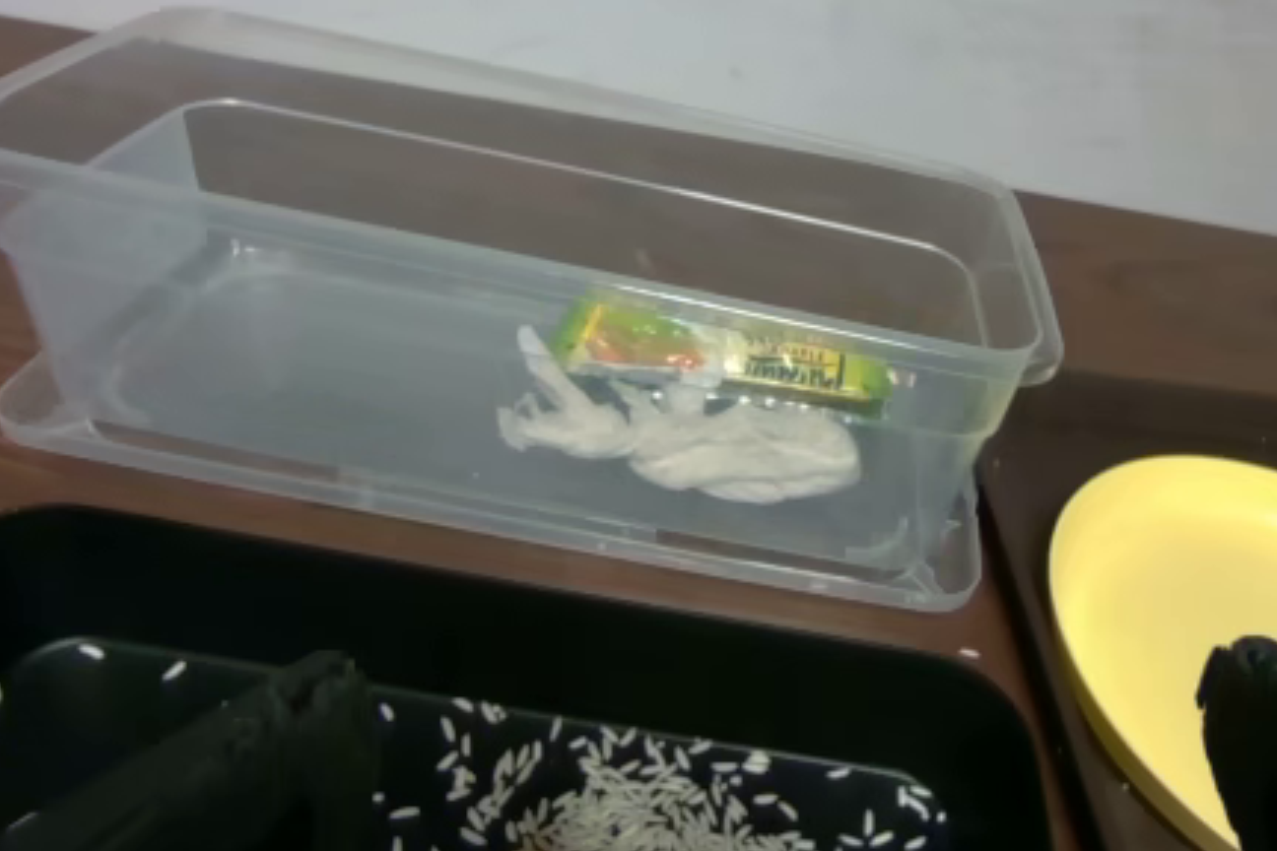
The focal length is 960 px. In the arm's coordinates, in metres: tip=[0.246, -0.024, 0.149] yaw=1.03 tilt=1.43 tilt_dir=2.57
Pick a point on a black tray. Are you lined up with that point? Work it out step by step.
Black tray: at (42, 586)
Going straight down, the gripper lands: below the image
Gap right in the image ~ -0.157 m
Gap up in the image ~ 0.103 m
Image right, in the arm's axes = (cos(yaw), sin(yaw)) = (cos(1.03), sin(1.03)) = (0.515, 0.857)
Image up, in the arm's axes = (-sin(yaw), cos(yaw)) = (-0.857, 0.515)
Move = gap right * image right + gap up * image up = -0.157 * (0.515, 0.857) + 0.103 * (-0.857, 0.515) = (-0.169, -0.082) m
Goal = tip + move = (0.246, -0.024) + (-0.169, -0.082) = (0.077, -0.106) m
Distance to move = sqrt((-0.169)**2 + (-0.082)**2) = 0.188 m
Lined up (within 0.02 m)? 0.188 >= 0.02, so no
